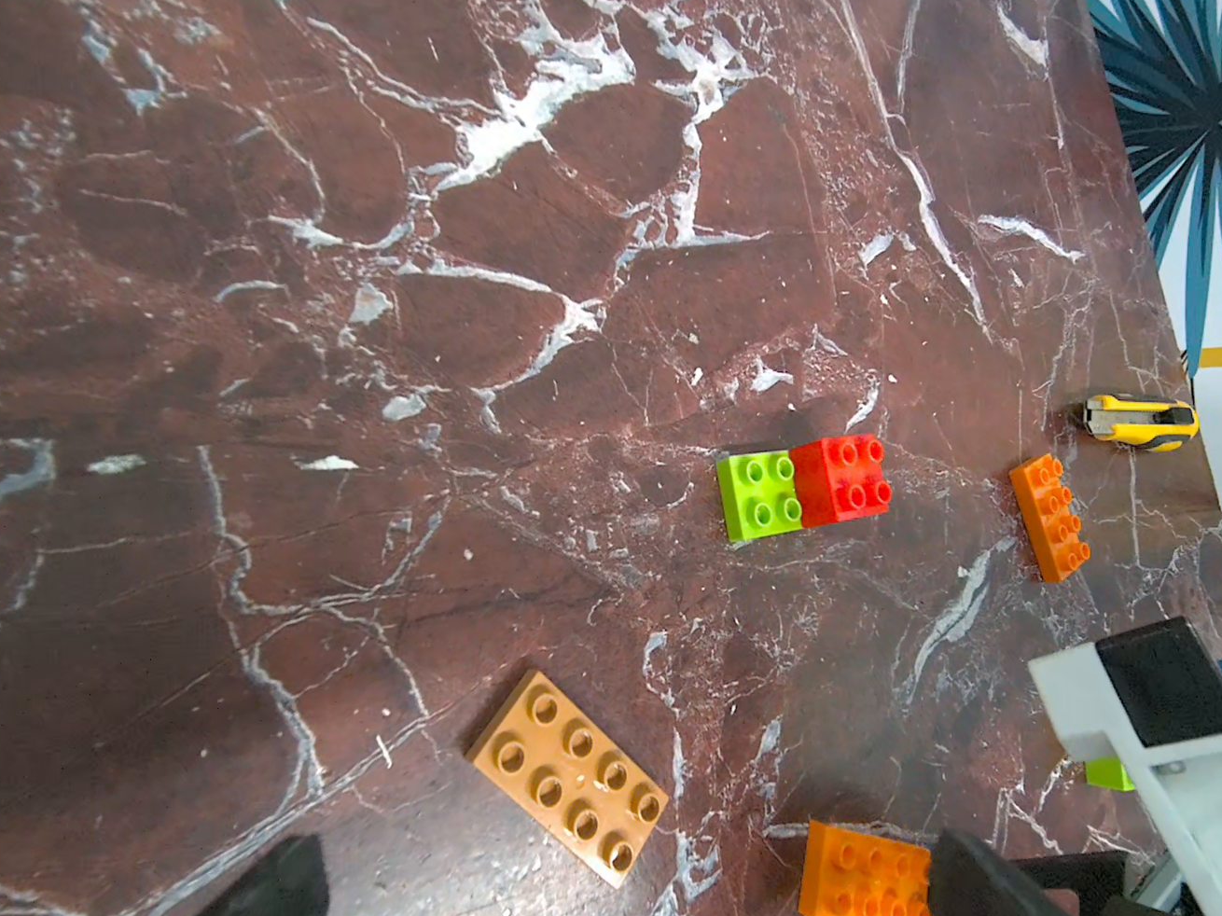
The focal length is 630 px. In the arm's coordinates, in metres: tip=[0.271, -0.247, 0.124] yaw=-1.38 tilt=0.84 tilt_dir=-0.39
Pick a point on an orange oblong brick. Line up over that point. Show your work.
Orange oblong brick: at (1041, 493)
Going straight down, the gripper lands at: (434, 755)
Offset right in the picture ~ 0.332 m
Offset up in the picture ~ 0.108 m
Picture right, in the arm's axes = (cos(yaw), sin(yaw)) = (cos(-1.38), sin(-1.38)) = (0.190, -0.982)
Picture up, in the arm's axes = (-sin(yaw), cos(yaw)) = (0.982, 0.190)
Move = offset right * picture right + offset up * picture up = 0.332 * (0.190, -0.982) + 0.108 * (0.982, 0.190) = (0.169, -0.306) m
Target = tip + move = (0.271, -0.247) + (0.169, -0.306) = (0.440, -0.553) m
Distance to move = sqrt(0.169**2 + (-0.306)**2) = 0.350 m
Already lined up (within 0.02 m)? 0.350 >= 0.02, so no
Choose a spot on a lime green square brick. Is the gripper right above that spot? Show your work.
Lime green square brick: at (761, 505)
Going straight down, the gripper lands at: (434, 755)
Offset right in the picture ~ 0.117 m
Offset up in the picture ~ 0.080 m
Picture right, in the arm's axes = (cos(yaw), sin(yaw)) = (cos(-1.38), sin(-1.38)) = (0.190, -0.982)
Picture up, in the arm's axes = (-sin(yaw), cos(yaw)) = (0.982, 0.190)
Move = offset right * picture right + offset up * picture up = 0.117 * (0.190, -0.982) + 0.080 * (0.982, 0.190) = (0.101, -0.100) m
Target = tip + move = (0.271, -0.247) + (0.101, -0.100) = (0.372, -0.347) m
Distance to move = sqrt(0.101**2 + (-0.100)**2) = 0.142 m
Lined up (within 0.02 m)? 0.142 >= 0.02, so no
